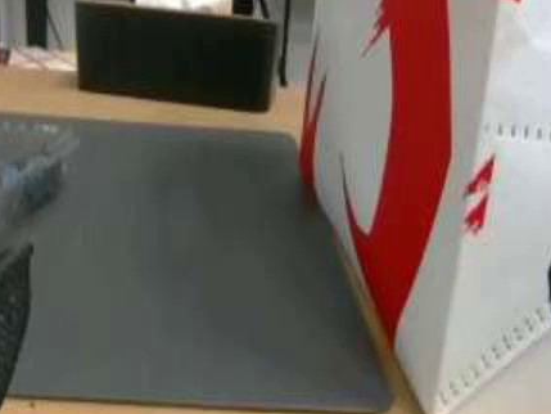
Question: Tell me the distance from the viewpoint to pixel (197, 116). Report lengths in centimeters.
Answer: Approximately 67.4 cm.

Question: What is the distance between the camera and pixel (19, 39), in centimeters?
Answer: 142.7 cm from the camera.

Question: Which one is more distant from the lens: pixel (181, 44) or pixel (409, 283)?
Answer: Looks like pixel (181, 44).

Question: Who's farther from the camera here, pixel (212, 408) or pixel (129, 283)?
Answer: Pixel (129, 283) is farther.

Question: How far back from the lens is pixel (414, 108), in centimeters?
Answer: I'd estimate 25.7 cm.

